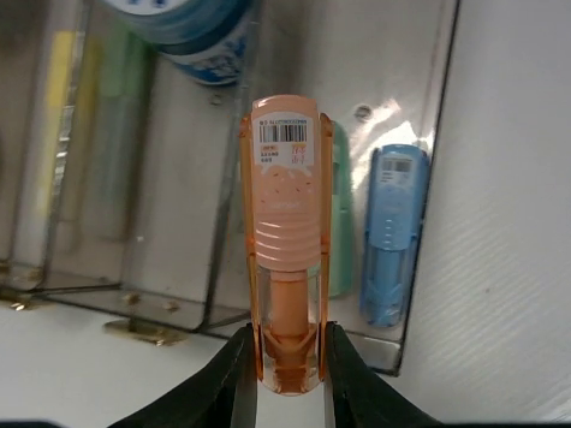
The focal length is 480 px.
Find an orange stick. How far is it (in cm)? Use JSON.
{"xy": [284, 224], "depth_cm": 13.7}
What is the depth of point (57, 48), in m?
0.256
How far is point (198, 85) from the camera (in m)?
0.258
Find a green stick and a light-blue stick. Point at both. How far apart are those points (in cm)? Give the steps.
Green stick: at (341, 224), depth ~ 23.4 cm
Light-blue stick: at (393, 230), depth ~ 22.2 cm
Offset across the image ~ 2.4 cm
Depth offset = 23.4 - 22.2 = 1.2 cm
Straight-line distance = sqrt(offset across the image**2 + depth offset**2) = sqrt(2.4**2 + 1.2**2) = 2.7 cm
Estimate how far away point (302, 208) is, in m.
0.138
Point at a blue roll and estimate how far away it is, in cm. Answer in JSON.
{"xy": [192, 24], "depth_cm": 19.3}
